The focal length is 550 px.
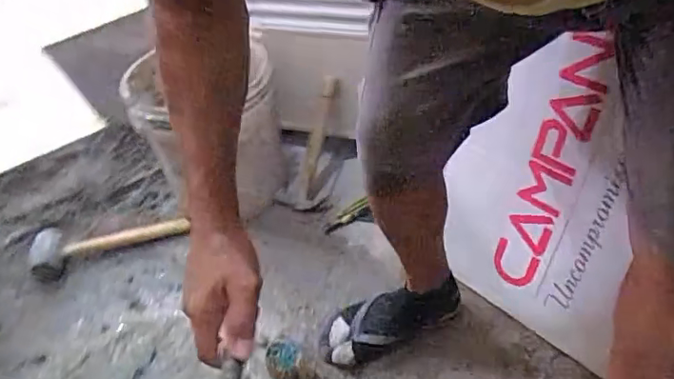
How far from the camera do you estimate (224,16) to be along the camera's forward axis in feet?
1.684

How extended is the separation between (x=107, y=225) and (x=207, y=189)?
2.751 ft

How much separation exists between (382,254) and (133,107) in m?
0.557

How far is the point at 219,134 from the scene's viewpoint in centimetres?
52.6

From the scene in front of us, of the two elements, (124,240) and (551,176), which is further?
(124,240)

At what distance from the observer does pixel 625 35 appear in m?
0.535

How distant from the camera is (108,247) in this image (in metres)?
1.214

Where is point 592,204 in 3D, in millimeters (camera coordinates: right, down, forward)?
(384, 22, 819)

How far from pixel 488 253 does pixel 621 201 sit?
10.45 inches

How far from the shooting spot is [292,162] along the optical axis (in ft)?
4.131

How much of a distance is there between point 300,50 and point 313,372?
664 millimetres

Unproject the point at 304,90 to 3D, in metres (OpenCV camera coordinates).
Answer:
(-0.072, -0.216, 1.197)

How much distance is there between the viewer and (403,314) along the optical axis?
0.966 metres

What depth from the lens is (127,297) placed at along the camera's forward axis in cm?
109.3

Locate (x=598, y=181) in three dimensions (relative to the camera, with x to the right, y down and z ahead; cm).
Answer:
(38.5, -1.2, 80.4)

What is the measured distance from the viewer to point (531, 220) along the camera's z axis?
3.006 feet

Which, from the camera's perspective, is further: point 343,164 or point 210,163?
point 343,164

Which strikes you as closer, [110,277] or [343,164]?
[110,277]

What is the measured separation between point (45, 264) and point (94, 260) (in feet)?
0.318

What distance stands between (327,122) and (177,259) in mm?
435

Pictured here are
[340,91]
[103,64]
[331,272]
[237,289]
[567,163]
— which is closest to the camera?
[237,289]

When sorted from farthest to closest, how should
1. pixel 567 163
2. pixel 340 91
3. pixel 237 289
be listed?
pixel 340 91
pixel 567 163
pixel 237 289

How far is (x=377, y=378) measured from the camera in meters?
0.904
